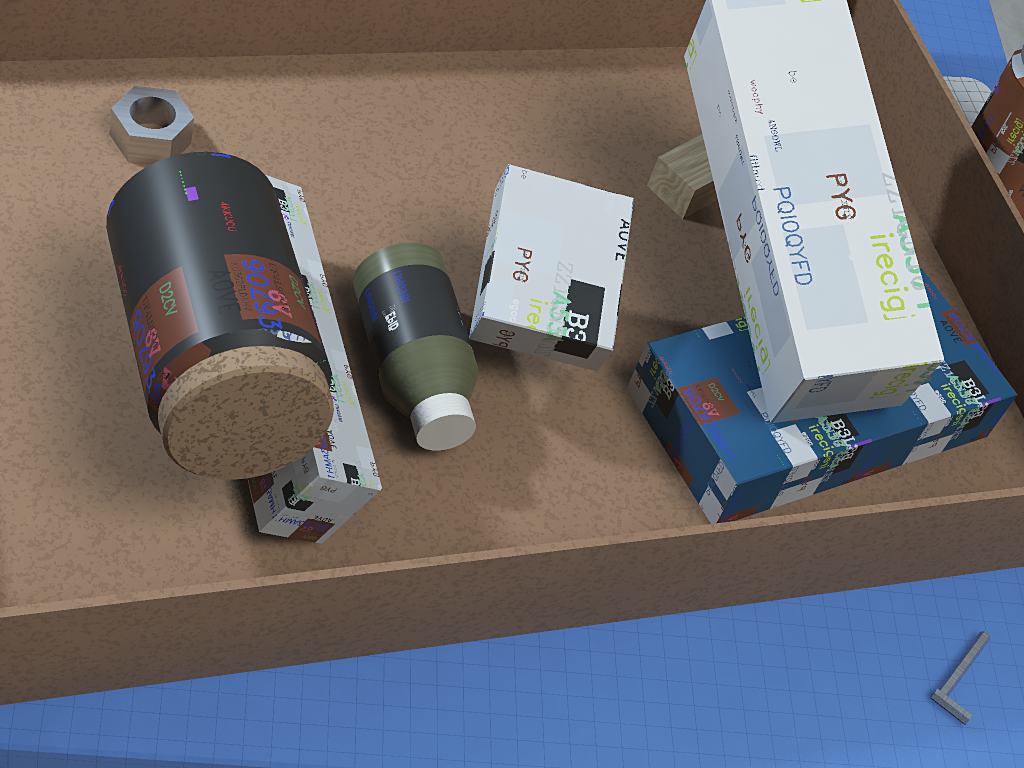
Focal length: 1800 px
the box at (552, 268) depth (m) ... 0.904
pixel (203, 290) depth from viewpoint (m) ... 0.776
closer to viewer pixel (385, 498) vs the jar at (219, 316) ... jar at (219, 316)
